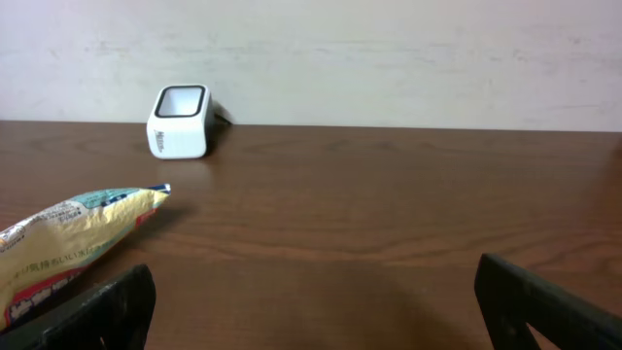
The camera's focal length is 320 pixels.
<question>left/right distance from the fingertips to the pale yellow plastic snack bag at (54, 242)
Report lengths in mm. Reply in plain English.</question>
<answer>The lateral move that lines the hand up with the pale yellow plastic snack bag is 203 millimeters to the left.</answer>
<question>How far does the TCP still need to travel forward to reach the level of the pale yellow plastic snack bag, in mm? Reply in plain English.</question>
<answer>The approach depth from the fingertips to the pale yellow plastic snack bag is about 131 millimeters.</answer>
